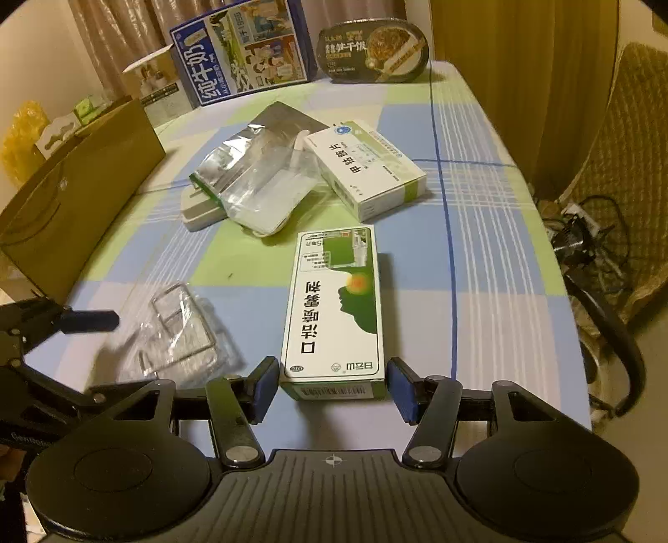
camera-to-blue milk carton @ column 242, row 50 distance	487 mm.
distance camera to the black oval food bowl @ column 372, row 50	439 mm.
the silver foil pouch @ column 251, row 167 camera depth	294 mm.
